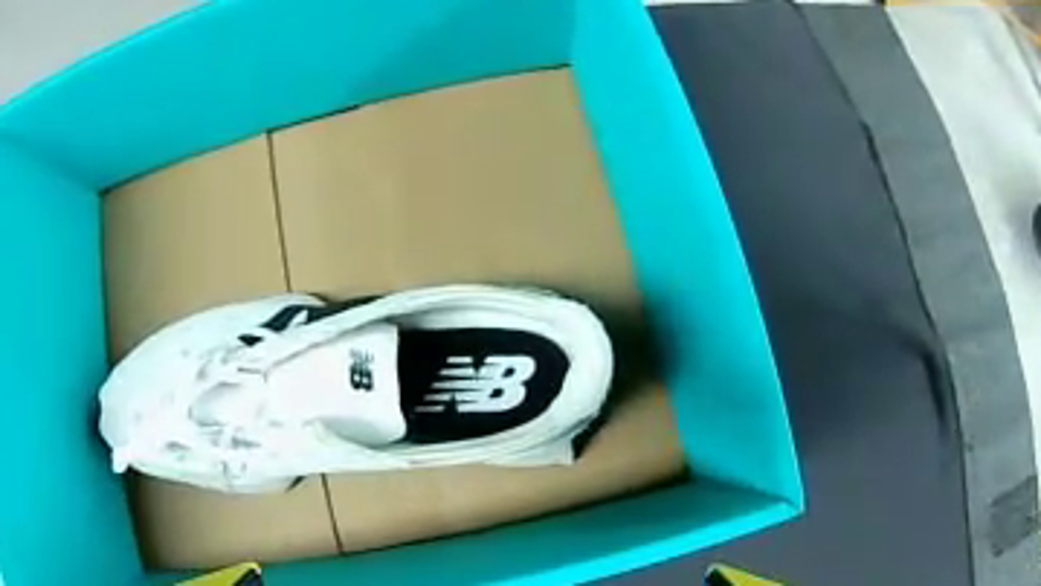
> Estimate the distance that separates the white shoe at (250, 395) and the black printed insole at (477, 381).
A) 3.0cm B) 5.8cm C) 11.2cm D) 21.7cm
C) 11.2cm
> Determine the physical width of the white shoe at (250, 395).
A) 7.4cm B) 14.8cm
A) 7.4cm
> Tell me the distance from the viewpoint to the white shoe at (250, 395).
A) 12.6cm B) 27.1cm
B) 27.1cm
